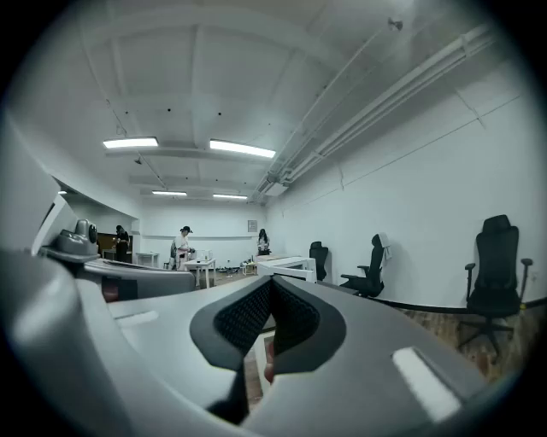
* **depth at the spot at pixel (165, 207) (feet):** 15
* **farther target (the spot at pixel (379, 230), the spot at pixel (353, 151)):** spot at pixel (353, 151)
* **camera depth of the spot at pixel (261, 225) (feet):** 21
